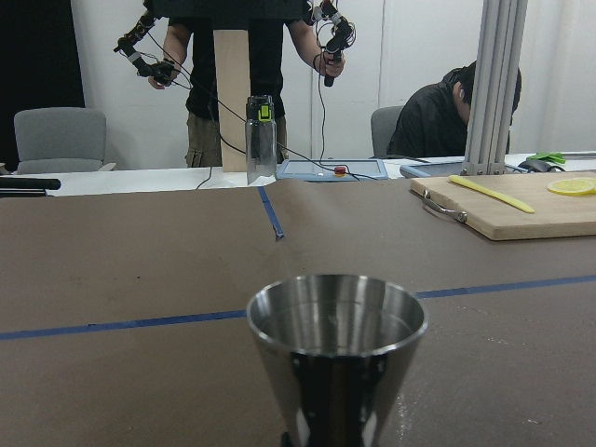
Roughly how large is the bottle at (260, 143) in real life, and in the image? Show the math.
Actual size ~ 17.2 cm
Opposite edges: (259, 96), (262, 176)
Apparent size = sqrt((262 - 259)**2 + (176 - 96)**2) = 80 px
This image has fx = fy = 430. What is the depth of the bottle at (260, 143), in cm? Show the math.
Distance = focal length * actual size / apparent size = 430 * 17.2 / 80 = 92.5 cm
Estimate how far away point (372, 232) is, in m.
0.515
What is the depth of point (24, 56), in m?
2.111
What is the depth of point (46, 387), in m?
0.262
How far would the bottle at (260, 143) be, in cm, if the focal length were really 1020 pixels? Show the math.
Distance = focal length * actual size / apparent size = 1020 * 17.2 / 80 = 219.3 cm
